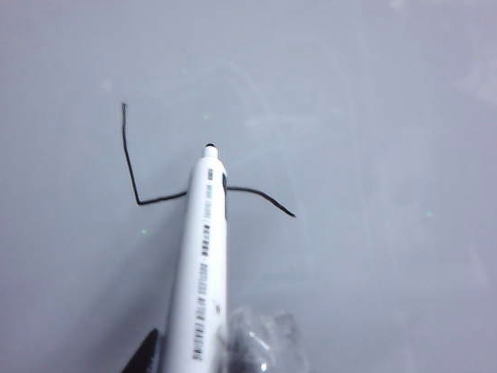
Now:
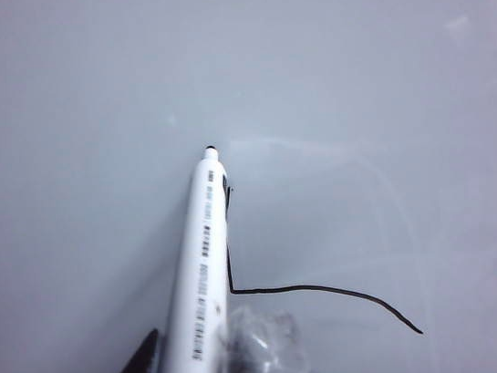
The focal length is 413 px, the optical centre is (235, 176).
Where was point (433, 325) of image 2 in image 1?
[303, 208]
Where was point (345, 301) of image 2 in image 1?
[231, 197]
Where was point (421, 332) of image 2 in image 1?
[293, 215]
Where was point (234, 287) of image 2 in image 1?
[138, 199]
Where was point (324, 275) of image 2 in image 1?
hidden
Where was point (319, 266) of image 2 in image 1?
hidden
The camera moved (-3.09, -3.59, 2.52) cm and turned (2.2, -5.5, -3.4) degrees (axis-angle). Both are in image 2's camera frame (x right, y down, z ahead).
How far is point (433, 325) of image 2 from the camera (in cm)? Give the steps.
Match in image 1: (303, 208)
Lens distortion: small
With the camera's turn undone = (303, 208) rotated by (-2.2, 5.5, 3.4) degrees = (342, 230)
Shift in y = 230 - 325 = -95 px
Pixels from centre = 230 - 176 = 54 px
Depth = (focal length * move down - pixels from centre * move ahead) / shift = (413 * (-3.59) - 54 * 2.52) / (-95) = (-1482.67 - 136.08) / (-95) = -1618.75 / (-95) = 17.0 cm
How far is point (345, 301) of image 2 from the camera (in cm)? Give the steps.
Match in image 1: (231, 197)
Lens distortion: small
With the camera's turn undone = (231, 197) rotated by (-2.2, 5.5, 3.4) degrees = (269, 214)
Shift in y = 214 - 301 = -87 px
Pixels from centre = 214 - 176 = 38 px
Depth = (focal length * move down - pixels from centre * move ahead) / shift = (413 * (-3.59) - 38 * 2.52) / (-87) = (-1482.67 - 95.76) / (-87) = -1578.43 / (-87) = 18.1 cm
